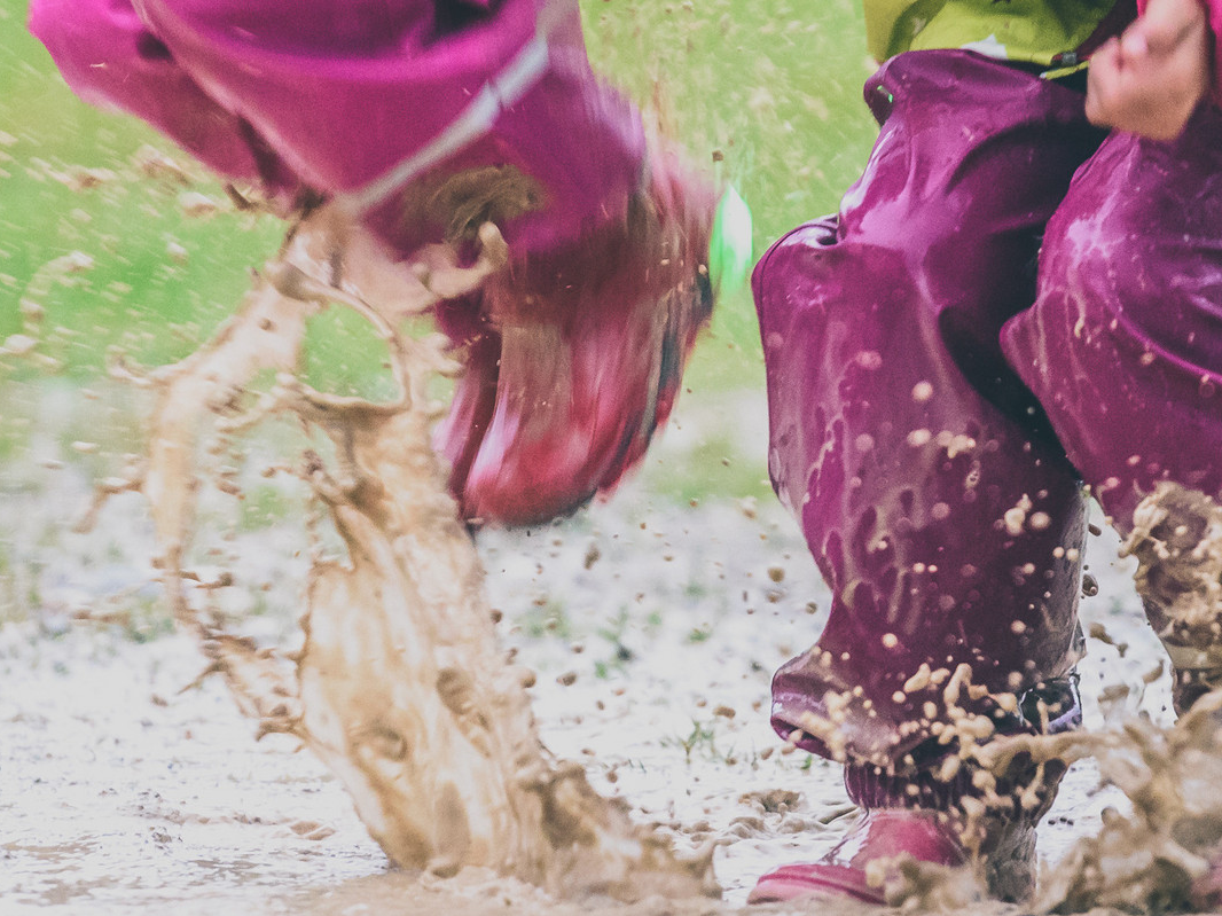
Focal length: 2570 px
For the muddy rubber boot seen at x=584, y=354 versus the pink rubber boot seen at x=925, y=836, closer to the camera is the pink rubber boot.
Straight-line distance, the pink rubber boot seen at x=925, y=836 to the muddy rubber boot seen at x=584, y=354: 35 centimetres.
